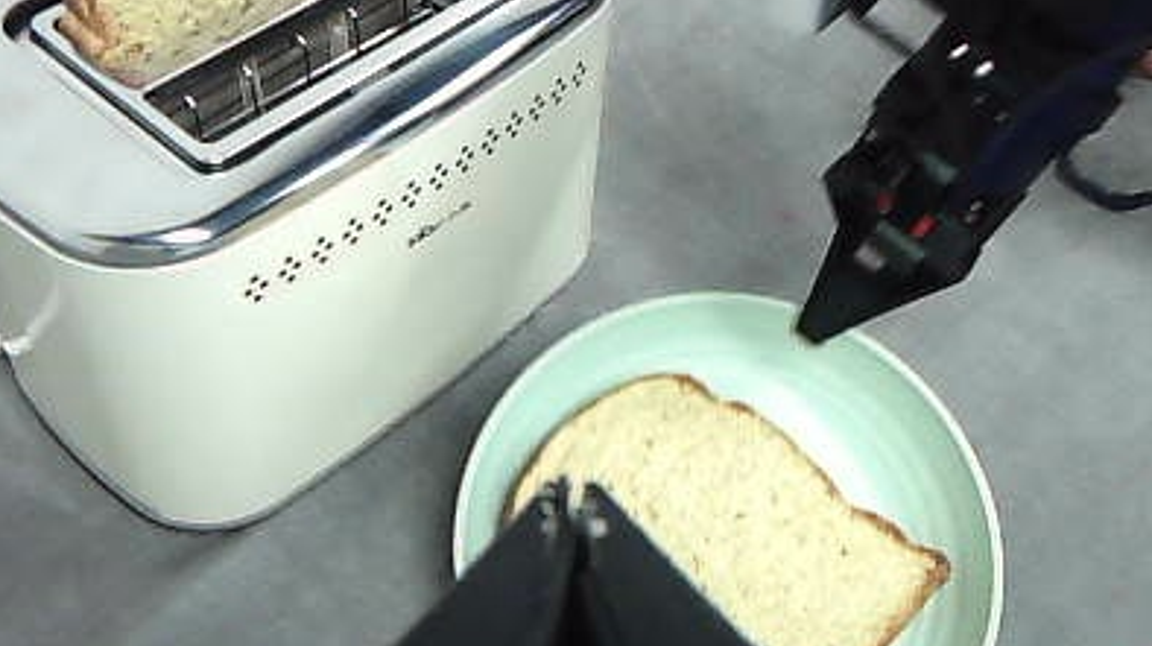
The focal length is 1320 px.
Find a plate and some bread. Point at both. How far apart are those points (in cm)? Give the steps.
Plate: at (858, 410), depth ≈ 55.4 cm
Bread: at (814, 577), depth ≈ 50.6 cm
Offset across the image ≈ 6.4 cm
Depth offset = 55.4 − 50.6 = 4.8 cm
Total distance = √(offset across the image² + depth offset²) = √(6.4² + 4.8²) = 8.0 cm
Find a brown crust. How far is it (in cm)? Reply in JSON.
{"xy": [937, 556], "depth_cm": 51.6}
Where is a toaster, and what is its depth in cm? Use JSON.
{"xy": [241, 255], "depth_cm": 42.3}
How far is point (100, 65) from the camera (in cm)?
45.8
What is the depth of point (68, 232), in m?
0.407
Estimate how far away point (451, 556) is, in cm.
53.6
